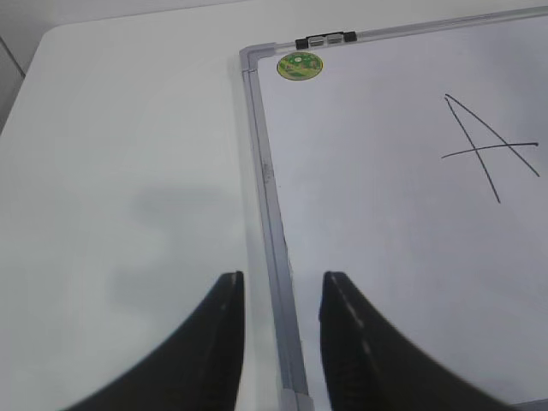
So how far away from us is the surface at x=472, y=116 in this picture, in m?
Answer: 0.462 metres
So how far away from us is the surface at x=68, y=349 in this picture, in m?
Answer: 0.323 metres
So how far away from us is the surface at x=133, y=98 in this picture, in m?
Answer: 0.509 metres
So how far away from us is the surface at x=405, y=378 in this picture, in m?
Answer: 0.070 metres
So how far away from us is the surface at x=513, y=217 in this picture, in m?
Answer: 0.385 metres
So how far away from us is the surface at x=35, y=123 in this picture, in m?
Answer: 0.484 metres
